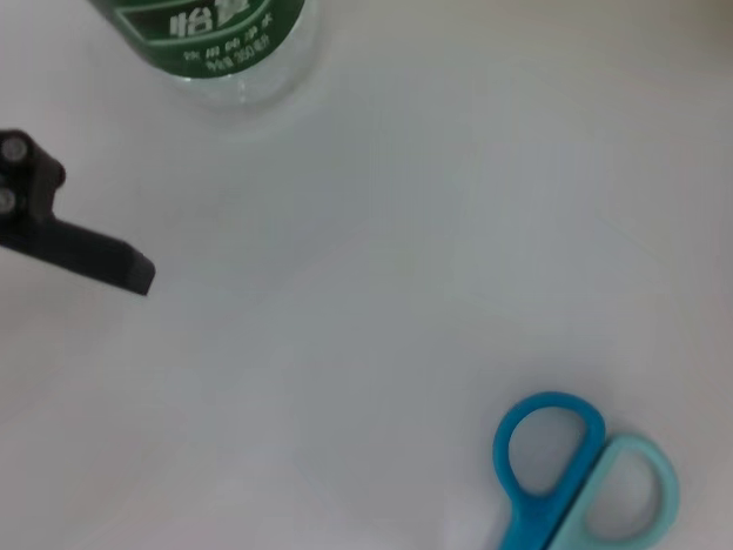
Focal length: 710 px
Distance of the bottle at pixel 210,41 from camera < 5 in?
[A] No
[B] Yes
[A] No
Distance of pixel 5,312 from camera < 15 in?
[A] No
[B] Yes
[B] Yes
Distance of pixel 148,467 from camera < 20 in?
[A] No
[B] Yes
[B] Yes
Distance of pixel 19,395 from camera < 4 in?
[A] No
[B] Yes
[A] No
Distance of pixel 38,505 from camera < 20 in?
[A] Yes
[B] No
[A] Yes
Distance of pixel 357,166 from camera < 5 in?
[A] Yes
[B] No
[B] No
